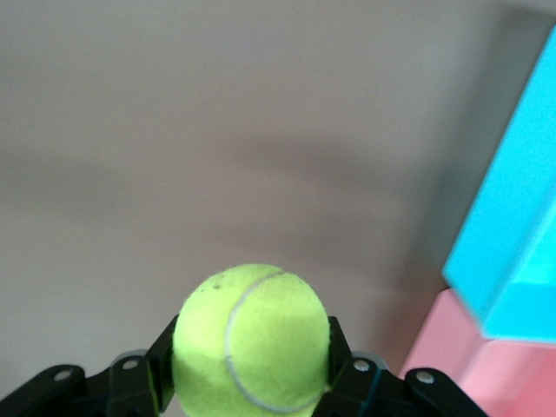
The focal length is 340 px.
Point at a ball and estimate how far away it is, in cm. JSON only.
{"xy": [251, 339], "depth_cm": 10.8}
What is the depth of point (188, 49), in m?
0.303
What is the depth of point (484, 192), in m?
0.388
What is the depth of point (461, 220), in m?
0.408
